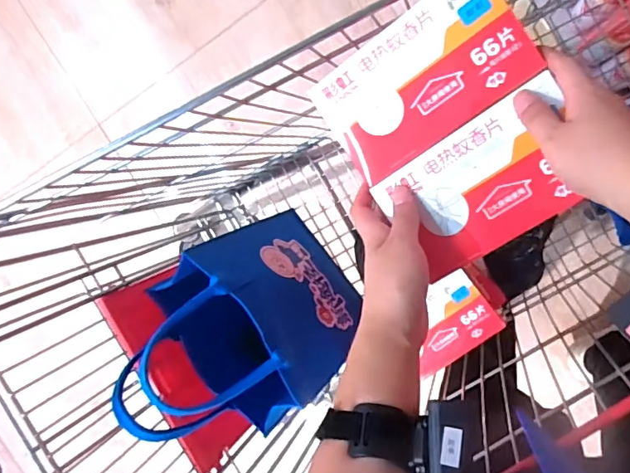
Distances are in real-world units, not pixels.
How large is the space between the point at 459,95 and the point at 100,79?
4.418ft

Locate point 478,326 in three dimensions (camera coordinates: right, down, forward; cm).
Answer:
(23.0, 12.6, 70.0)

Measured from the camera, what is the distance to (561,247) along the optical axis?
2.643ft

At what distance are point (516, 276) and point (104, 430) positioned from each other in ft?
2.019

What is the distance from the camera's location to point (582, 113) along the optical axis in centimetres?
34.6

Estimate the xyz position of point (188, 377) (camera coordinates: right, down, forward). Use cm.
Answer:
(-16.7, 18.8, 69.3)

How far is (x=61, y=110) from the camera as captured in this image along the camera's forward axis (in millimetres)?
1441

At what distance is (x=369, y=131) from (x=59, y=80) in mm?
1256

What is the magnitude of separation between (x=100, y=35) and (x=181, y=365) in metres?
1.213

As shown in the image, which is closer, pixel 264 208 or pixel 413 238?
pixel 413 238

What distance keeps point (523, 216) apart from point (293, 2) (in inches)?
40.10

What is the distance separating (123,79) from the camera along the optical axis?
1.589 m

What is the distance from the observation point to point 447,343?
2.349ft

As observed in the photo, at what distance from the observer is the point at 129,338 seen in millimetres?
659

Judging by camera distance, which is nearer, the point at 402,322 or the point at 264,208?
the point at 402,322

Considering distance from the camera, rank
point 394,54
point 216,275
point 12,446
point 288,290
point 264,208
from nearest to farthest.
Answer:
point 394,54, point 12,446, point 216,275, point 288,290, point 264,208

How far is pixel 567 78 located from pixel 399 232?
17.4 centimetres

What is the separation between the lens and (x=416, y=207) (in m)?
0.448

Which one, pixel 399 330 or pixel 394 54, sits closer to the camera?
pixel 399 330

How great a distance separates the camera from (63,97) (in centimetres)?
142.6

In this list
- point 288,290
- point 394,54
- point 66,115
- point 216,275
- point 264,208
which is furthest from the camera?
point 66,115

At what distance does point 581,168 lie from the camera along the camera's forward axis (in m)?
0.333

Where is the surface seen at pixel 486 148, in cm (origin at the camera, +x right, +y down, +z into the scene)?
(14.6, -7.5, 42.6)
